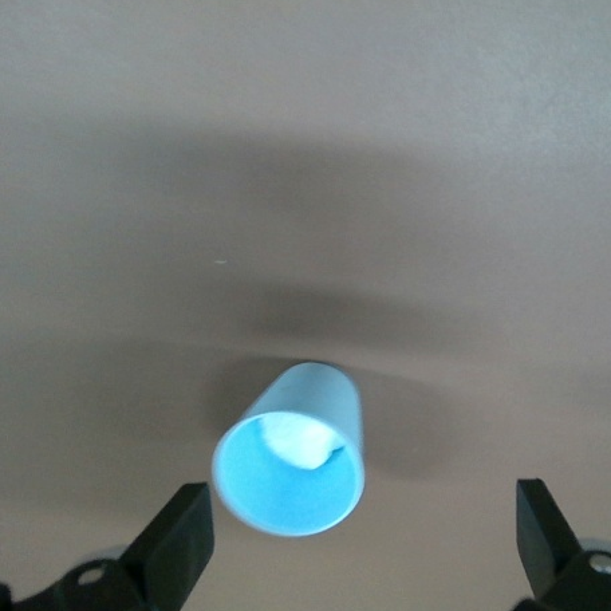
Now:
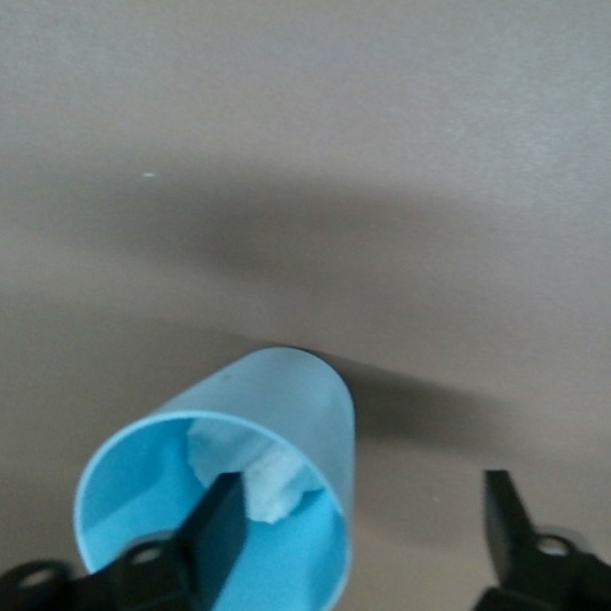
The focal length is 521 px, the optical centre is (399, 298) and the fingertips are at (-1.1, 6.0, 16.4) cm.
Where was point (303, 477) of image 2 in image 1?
[331, 441]
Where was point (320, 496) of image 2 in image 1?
[341, 452]
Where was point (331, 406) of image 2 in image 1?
[348, 400]
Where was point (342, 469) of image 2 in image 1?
[356, 435]
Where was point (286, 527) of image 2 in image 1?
[321, 471]
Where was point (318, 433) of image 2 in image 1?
[341, 417]
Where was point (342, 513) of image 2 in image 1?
[358, 458]
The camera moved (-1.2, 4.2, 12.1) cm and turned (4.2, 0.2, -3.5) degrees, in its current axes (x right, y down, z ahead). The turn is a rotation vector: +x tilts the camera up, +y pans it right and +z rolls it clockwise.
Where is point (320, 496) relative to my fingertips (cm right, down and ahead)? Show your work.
Match in image 1: (341, 452)
Lens distortion: small, but the parallax is too slight for a reliable depth
Estimated depth ~ 19.3 cm
Right of the camera = (x - centre x) * depth / focal length = (320 - 399) * 19.3 / 521 = -2.9 cm
Down from the camera = (y - centre y) * depth / focal length = (496 - 298) * 19.3 / 521 = 7.3 cm
From the fingertips = (right, down, depth) - fingertips = (-2.9, 7.3, 19.3) - (-1.1, 6.0, 16.4) = (-1.8, 1.3, 2.9) cm
Would the fingertips close on that exact spot? no
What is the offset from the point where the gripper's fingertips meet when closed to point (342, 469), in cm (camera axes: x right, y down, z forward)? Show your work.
Match in image 1: (356, 435)
Lens distortion: small
Without the rotation = (356, 435) rotated by (-4.2, -0.2, 3.5) degrees = (344, 474)
Shift in y = 474 - 469 = 5 px, too small to triangulate
Estimated depth ~ 15.9 cm
Right of the camera = (x - centre x) * depth / focal length = (342 - 399) * 15.9 / 521 = -1.7 cm
Down from the camera = (y - centre y) * depth / focal length = (469 - 298) * 15.9 / 521 = 5.2 cm
From the fingertips = (right, down, depth) - fingertips = (-1.7, 5.2, 15.9) - (-1.1, 6.0, 16.4) = (-0.6, -0.8, -0.5) cm
Would the fingertips close on that exact spot? yes
